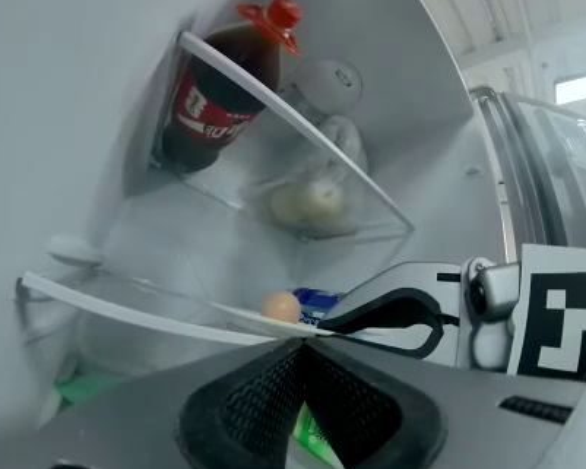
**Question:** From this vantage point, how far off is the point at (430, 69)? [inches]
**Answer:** It's roughly 10.7 in from the lens.

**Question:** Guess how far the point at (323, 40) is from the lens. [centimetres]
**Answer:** Approximately 27.3 cm.

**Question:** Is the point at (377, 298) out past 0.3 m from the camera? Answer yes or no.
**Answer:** no

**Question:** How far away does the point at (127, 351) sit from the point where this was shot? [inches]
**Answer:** I'd say 11.3 in.

